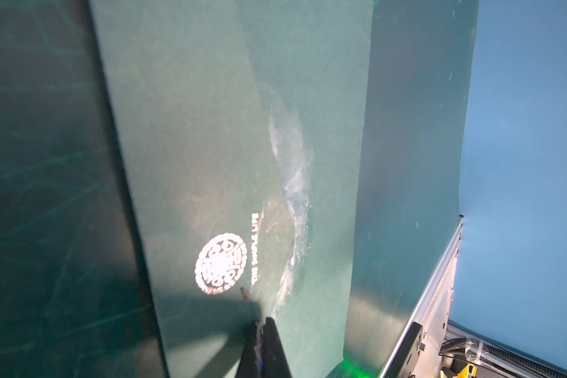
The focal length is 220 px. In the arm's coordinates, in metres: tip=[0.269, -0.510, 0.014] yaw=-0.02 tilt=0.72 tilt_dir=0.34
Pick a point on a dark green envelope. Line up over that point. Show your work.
Dark green envelope: at (236, 64)
Spot straight below the gripper: (258, 313)
Offset right in the picture ≈ -0.012 m
Offset up in the picture ≈ 0.090 m
Picture right, in the arm's axes = (cos(yaw), sin(yaw)) = (cos(-0.02), sin(-0.02)) = (1.000, -0.020)
Picture up, in the arm's axes = (-sin(yaw), cos(yaw)) = (0.020, 1.000)
Move = offset right · picture right + offset up · picture up = -0.012 · (1.000, -0.020) + 0.090 · (0.020, 1.000) = (-0.010, 0.090) m
Goal = tip + move = (0.269, -0.510) + (-0.010, 0.090) = (0.259, -0.420) m
Distance to move = √((-0.010)² + 0.090²) = 0.091 m
Lined up already (within 0.02 m)? 0.091 ≥ 0.02, so no
